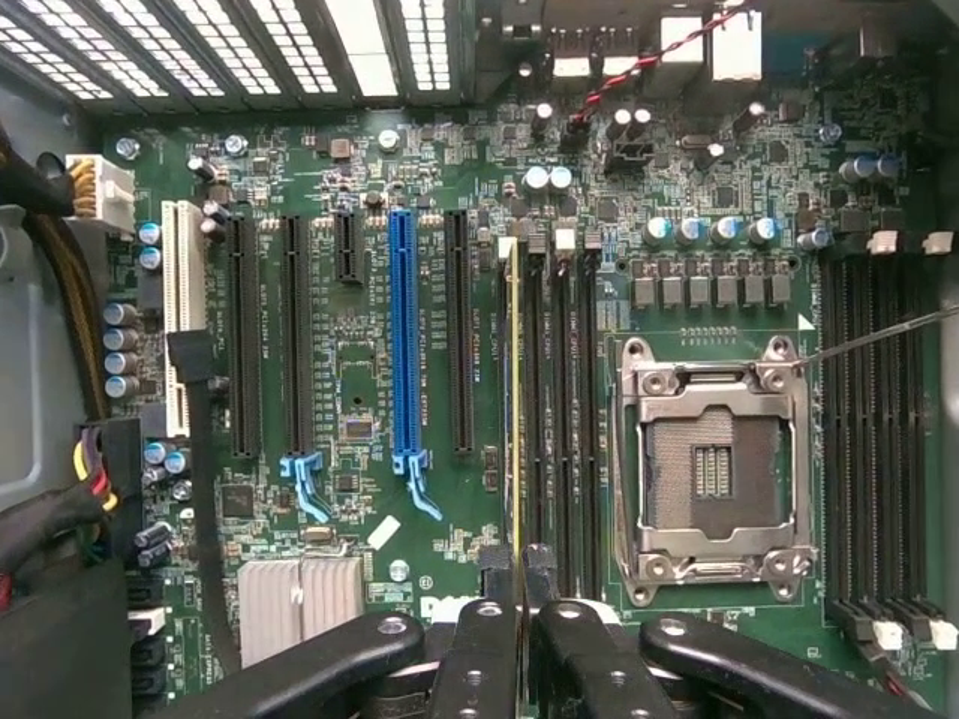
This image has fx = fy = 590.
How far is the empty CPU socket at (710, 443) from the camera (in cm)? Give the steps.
Actual size ~ 8.4 cm
Endpoints: (708, 363), (715, 583)
Size in pixels = sqrt((715 - 708)**2 + (583 - 363)**2) = 220 px
Distance from the camera = focal length * actual size / size in pixels = 590 * 8.4 / 220 = 22.5 cm
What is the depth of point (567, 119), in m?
0.23
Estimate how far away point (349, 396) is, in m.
0.23
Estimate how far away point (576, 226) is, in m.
0.22
